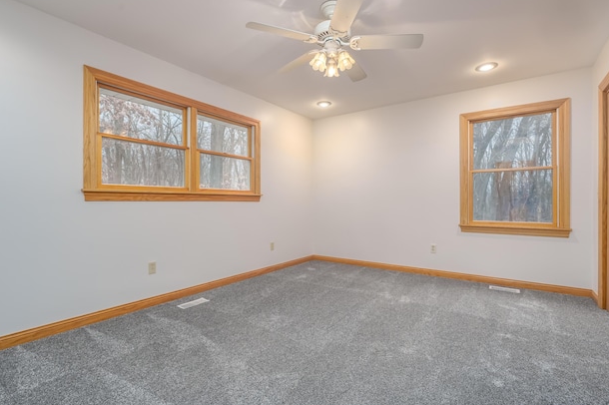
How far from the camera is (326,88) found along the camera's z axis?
350cm

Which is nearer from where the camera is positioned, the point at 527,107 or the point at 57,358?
the point at 57,358

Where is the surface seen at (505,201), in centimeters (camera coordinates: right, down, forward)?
(241, -2, 339)

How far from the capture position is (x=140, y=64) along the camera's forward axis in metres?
2.72

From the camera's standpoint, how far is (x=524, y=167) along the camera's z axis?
3259mm

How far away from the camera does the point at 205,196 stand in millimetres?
3275

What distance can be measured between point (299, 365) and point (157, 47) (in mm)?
2888

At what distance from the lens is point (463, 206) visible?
356cm

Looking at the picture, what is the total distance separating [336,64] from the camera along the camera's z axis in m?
2.26

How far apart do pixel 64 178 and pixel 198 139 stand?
132cm

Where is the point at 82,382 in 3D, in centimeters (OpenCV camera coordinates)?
(-123, 100, 162)

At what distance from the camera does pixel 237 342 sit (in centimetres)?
205

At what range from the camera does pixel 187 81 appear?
311 cm

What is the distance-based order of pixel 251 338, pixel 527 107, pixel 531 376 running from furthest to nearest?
pixel 527 107 → pixel 251 338 → pixel 531 376

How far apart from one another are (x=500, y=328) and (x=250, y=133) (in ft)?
11.2

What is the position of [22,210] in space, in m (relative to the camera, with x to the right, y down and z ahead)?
(-2.03, 0.06, 2.10)

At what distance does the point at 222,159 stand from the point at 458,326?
9.86ft

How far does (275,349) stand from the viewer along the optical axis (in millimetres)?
1945

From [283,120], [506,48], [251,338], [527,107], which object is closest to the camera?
[251,338]

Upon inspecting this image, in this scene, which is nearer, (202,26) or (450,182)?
(202,26)

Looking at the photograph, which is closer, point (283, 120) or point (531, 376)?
point (531, 376)

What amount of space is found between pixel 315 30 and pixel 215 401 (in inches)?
94.1

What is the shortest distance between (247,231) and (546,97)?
3.80 m
